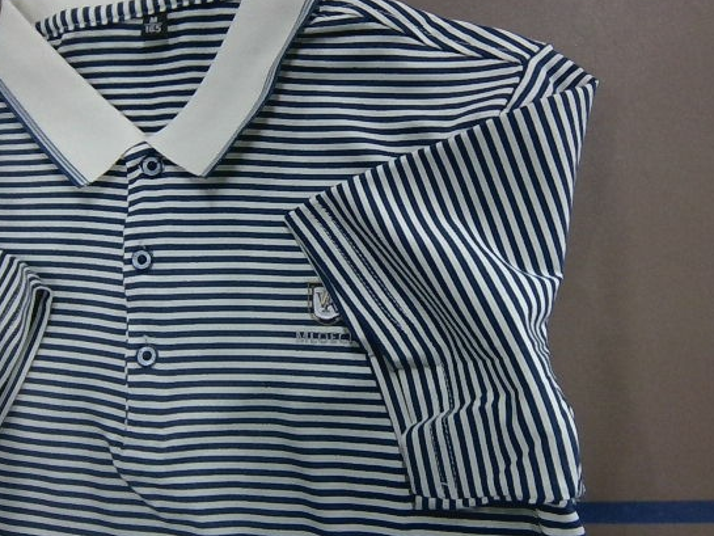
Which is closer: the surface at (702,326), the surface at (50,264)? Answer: The surface at (702,326).
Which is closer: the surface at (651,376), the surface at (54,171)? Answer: The surface at (651,376).
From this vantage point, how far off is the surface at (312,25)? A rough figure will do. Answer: Approx. 12 inches.
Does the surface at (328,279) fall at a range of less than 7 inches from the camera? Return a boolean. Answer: False
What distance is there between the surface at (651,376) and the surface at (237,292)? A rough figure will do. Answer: Approx. 8 inches.
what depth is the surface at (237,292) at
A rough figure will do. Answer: Approx. 12 inches.
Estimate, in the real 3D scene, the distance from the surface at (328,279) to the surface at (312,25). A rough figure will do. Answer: Approx. 5 inches.
